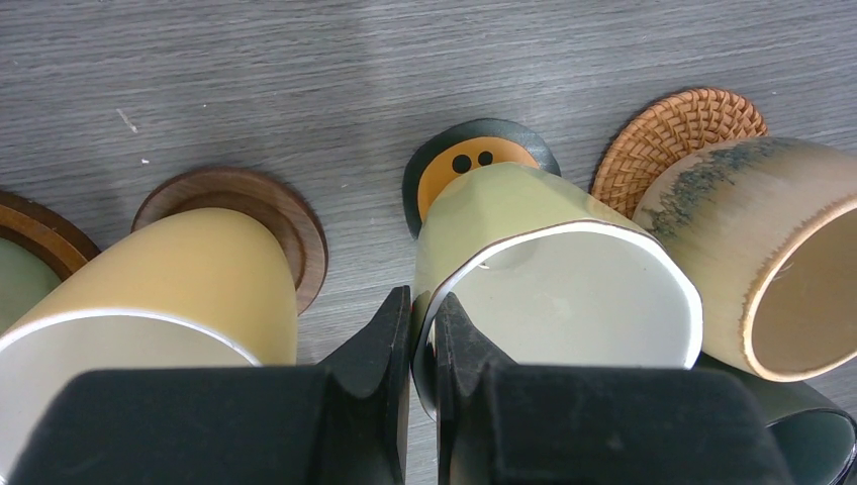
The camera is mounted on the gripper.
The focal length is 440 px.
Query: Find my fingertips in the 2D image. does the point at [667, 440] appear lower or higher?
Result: In the 2D image, the point at [667, 440] appears lower than the fingertips.
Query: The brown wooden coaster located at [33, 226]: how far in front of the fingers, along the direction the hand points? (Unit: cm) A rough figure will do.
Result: That'd be 4 cm.
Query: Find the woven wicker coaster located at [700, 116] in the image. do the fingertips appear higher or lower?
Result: In the image, the fingertips appear lower than the woven wicker coaster located at [700, 116].
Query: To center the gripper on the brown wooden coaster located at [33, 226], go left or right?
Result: Hmm, left.
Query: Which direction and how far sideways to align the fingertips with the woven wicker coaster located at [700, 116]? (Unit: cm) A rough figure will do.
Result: From here, 14 cm to the right.
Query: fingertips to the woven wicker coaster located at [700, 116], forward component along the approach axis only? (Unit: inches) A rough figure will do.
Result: Roughly 4 in ahead of the tips.
